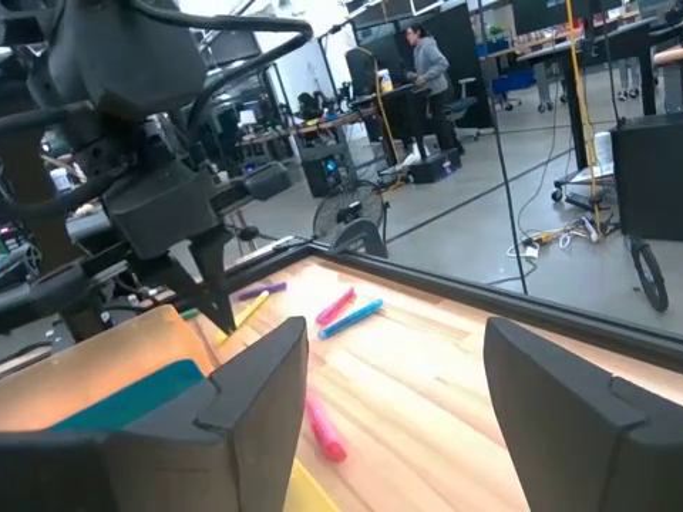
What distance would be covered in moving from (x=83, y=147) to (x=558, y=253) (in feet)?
7.50

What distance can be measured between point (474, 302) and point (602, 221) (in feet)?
7.57

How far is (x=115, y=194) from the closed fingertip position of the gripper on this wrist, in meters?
0.23

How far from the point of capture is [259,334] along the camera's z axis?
591 mm

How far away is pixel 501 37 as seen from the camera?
4.27 metres

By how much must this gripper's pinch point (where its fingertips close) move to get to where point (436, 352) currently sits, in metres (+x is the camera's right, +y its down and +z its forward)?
(0.077, 0.072, 0.327)

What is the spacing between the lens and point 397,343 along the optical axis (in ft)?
1.55

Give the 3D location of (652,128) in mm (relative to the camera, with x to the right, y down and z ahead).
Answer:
(1325, -543, 1905)

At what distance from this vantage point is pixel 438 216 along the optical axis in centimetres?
342.4

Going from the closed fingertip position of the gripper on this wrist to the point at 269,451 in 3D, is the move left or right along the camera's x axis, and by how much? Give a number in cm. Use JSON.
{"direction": "left", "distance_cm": 2.5}

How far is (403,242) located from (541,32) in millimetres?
2239

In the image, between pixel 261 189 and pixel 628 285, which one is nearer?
pixel 261 189

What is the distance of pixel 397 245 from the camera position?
317.3 cm

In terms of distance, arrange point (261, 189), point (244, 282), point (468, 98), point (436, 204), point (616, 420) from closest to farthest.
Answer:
1. point (616, 420)
2. point (261, 189)
3. point (244, 282)
4. point (436, 204)
5. point (468, 98)

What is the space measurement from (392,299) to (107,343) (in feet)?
1.20

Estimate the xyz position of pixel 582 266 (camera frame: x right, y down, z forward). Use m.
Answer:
(1.094, 0.048, 2.042)

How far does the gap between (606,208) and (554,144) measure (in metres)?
1.66

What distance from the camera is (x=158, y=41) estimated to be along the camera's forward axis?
9.20 inches

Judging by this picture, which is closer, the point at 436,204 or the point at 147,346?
the point at 147,346

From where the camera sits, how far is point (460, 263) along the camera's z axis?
255.2cm

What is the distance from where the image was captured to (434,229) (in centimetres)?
320.5

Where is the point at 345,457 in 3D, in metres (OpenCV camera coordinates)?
(0.003, 0.151, 0.344)

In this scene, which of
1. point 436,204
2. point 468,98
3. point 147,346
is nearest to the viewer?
point 147,346

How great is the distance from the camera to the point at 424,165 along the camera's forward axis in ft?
14.96

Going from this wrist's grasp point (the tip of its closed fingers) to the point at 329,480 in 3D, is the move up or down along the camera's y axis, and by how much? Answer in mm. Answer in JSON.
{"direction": "down", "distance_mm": 142}

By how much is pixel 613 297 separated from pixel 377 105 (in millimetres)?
3297

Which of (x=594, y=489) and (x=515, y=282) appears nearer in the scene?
(x=594, y=489)
